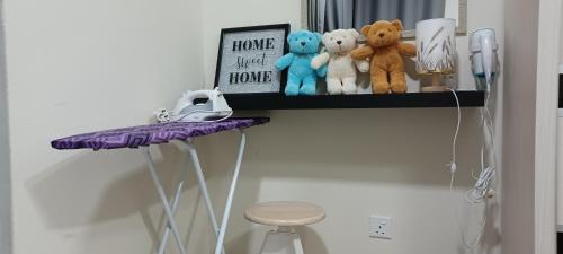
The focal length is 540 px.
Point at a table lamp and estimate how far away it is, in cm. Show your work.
Location: (436, 50)
Opposite edges: (434, 90), (437, 18)
Span in pixels = √((437 - 434)² + (90 - 18)²) = 72 px
Actual span ≈ 27.1 cm
Depth = focal length × actual span / span in pixels = 540 × 27.1 / 72 = 203.2 cm
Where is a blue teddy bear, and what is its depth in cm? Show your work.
Location: (302, 63)
Opposite edges: (300, 94), (304, 31)
Span in pixels = √((304 - 300)² + (94 - 31)²) = 63 px
Actual span ≈ 26.8 cm
Depth = focal length × actual span / span in pixels = 540 × 26.8 / 63 = 229.7 cm
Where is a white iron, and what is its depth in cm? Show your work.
Location: (197, 110)
Opposite edges: (154, 114), (228, 104)
Span in pixels = √((228 - 154)² + (114 - 104)²) = 75 px
Actual span ≈ 28.5 cm
Depth = focal length × actual span / span in pixels = 540 × 28.5 / 75 = 205.2 cm
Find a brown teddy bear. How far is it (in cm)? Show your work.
Location: (385, 55)
Opposite edges: (380, 20), (391, 92)
Span in pixels = √((391 - 380)² + (92 - 20)²) = 73 px
Actual span ≈ 28.8 cm
Depth = focal length × actual span / span in pixels = 540 × 28.8 / 73 = 213.0 cm
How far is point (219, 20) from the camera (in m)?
2.543
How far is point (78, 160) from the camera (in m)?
1.812
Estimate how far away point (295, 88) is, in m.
2.254
